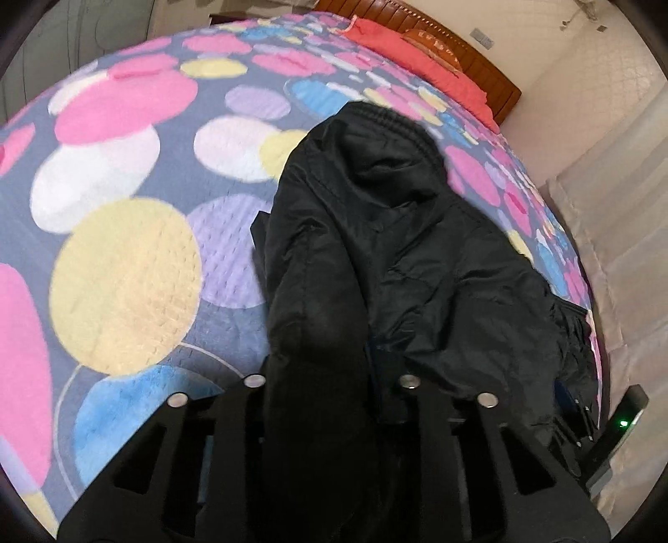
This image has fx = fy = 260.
how far away is the spotted bedspread seen at (125, 271) from the camera in this shot
Measure in centimetres. Tell me briefly.
=> 10.8 cm from the camera.
Can you estimate how far the black puffer jacket seen at (418, 250) is from point (406, 343) in centimetres? Tell me briefly.
=> Around 6.4 cm, point to point.
Point (282, 156) is further than point (193, 310) by how much in centimetres? Tell me briefly.
=> 8.3 cm, approximately.
Tell me the distance from the viewpoint to point (278, 422). Measure in centimetres. Tell me briefly.
=> Approximately 6.3 cm.
Along the viewing direction, how far away is the black puffer jacket seen at (418, 250) in centimetres? Tell me briefly.
=> Somewhere near 17.0 cm.
What's the distance from my viewpoint to point (345, 257) in centimetres? Tell me briefly.
=> About 12.5 cm from the camera.
Kindly provide the distance between the spotted bedspread seen at (125, 271) and point (282, 156). Measure in centimetres. Tell me briefly.
=> Best guess: 15.3 cm.
